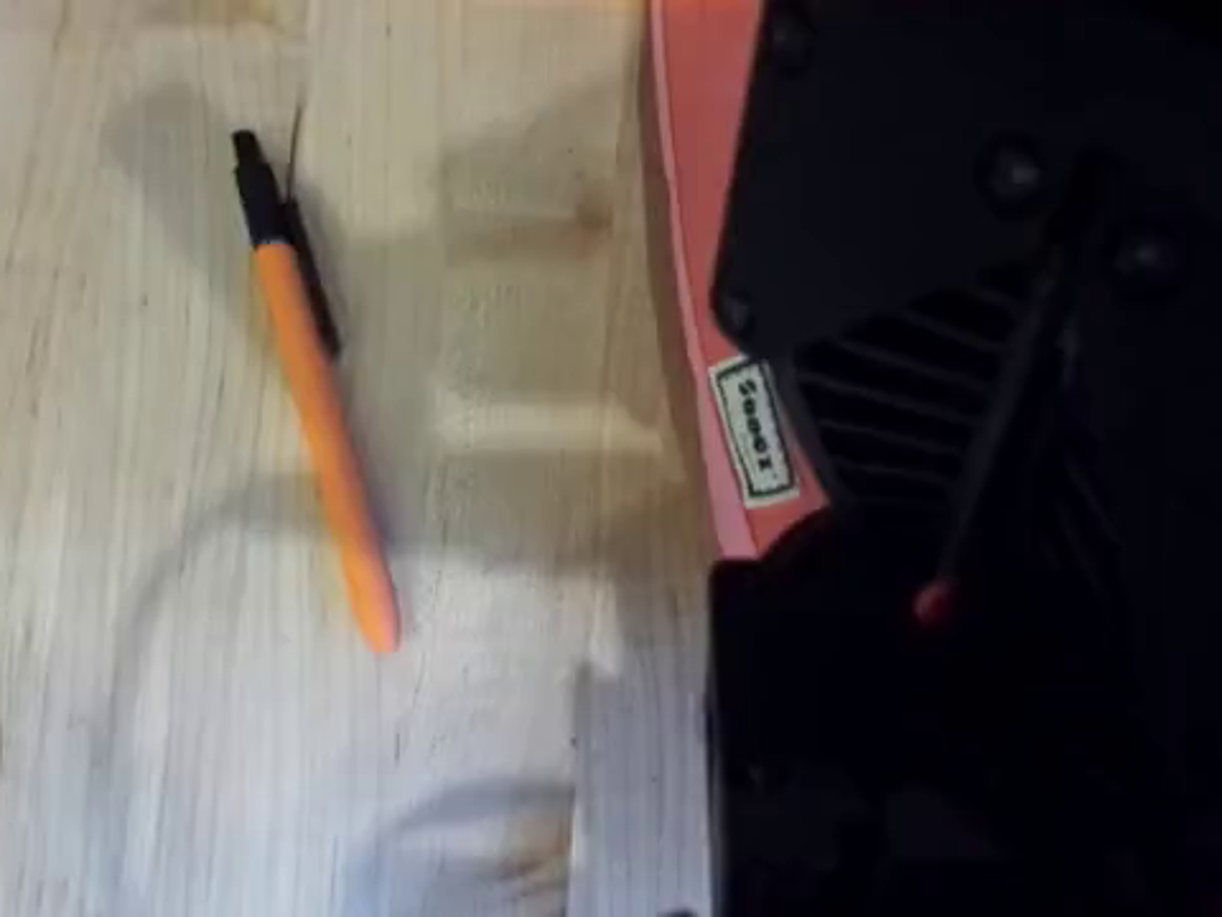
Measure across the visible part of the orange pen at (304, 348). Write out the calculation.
True span ≈ 14.6 cm
Edge pixels: (244, 133), (389, 651)
Span in pixels = sqrt((389 - 244)^2 + (651 - 133)^2) = 538 px
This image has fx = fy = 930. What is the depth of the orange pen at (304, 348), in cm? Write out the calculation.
Depth = focal length * true span / span in pixels = 930 * 14.6 / 538 = 25.2 cm
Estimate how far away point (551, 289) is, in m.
0.26
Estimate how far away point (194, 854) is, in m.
0.24
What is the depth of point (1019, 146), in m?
0.10
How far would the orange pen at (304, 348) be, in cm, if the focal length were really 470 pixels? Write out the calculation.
Depth = focal length * true span / span in pixels = 470 * 14.6 / 538 = 12.8 cm
